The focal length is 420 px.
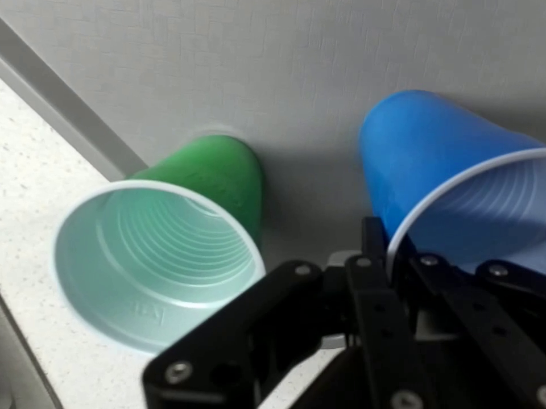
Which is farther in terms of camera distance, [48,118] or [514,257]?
[48,118]

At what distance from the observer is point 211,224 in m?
0.281

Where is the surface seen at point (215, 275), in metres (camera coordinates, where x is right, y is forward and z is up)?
(-0.032, 0.237, -0.040)

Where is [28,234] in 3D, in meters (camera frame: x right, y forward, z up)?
(-0.181, 0.323, -0.022)

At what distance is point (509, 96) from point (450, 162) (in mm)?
152

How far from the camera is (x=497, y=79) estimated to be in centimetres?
24.3

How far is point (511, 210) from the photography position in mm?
182

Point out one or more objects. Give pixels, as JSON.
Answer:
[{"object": "blue cup", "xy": [435, 136]}]

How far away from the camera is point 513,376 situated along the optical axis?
0.072 meters

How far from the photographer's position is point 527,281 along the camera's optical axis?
0.109 metres

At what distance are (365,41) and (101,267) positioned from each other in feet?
0.622

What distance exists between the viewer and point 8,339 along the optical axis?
1.214 ft

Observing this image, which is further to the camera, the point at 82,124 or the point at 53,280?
the point at 82,124

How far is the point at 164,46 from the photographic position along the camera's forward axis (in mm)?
252

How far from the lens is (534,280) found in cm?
11.0

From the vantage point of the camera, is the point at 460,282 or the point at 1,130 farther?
the point at 1,130

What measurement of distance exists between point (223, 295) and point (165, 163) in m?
0.075

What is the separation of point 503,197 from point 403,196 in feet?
0.238
